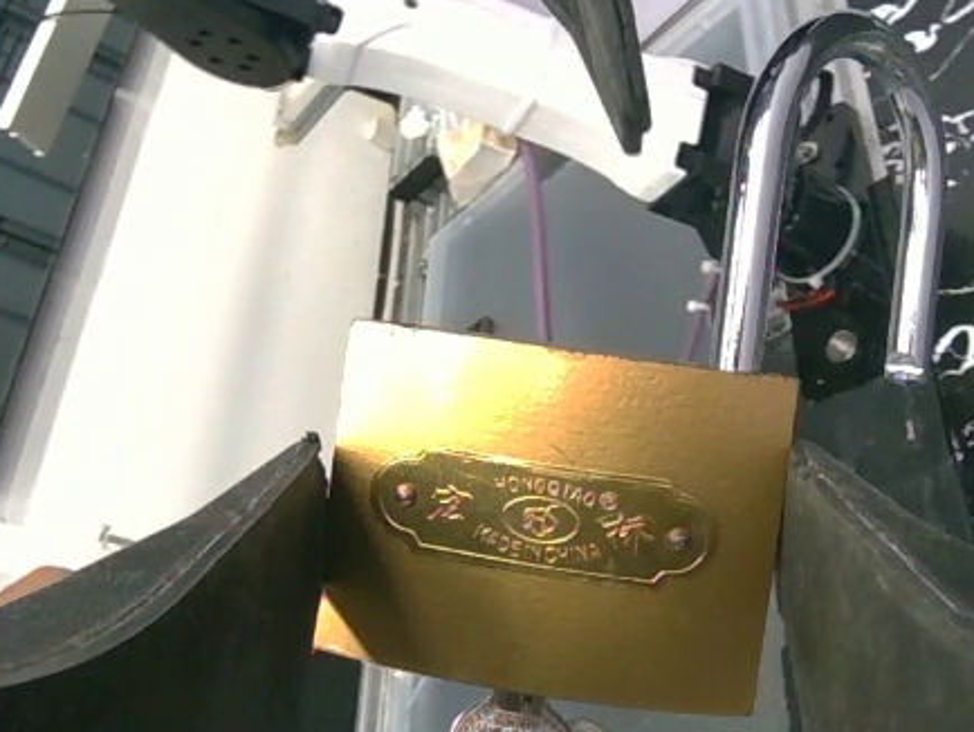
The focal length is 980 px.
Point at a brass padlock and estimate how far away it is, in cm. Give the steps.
Position in the image: (555, 492)
Edge pixels: (530, 692), (575, 354)
Apparent span = sqrt((575 - 530)^2 + (692 - 354)^2) = 341 px
Real span ≈ 4.8 cm
Distance = focal length * real span / apparent span = 980 * 4.8 / 341 = 13.8 cm
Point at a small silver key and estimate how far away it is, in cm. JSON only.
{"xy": [508, 728], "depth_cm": 14.5}
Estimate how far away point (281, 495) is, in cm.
11.6
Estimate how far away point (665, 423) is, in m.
0.135
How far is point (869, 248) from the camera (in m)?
0.569
